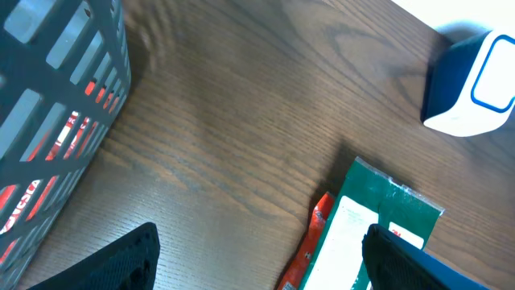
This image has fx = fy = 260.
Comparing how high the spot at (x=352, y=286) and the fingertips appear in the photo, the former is lower.
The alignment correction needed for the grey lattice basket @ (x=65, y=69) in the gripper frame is 7 centimeters to the left and 5 centimeters up.
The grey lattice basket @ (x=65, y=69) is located 9 centimeters from the end effector's fingertips.
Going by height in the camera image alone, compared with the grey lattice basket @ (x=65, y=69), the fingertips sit lower.
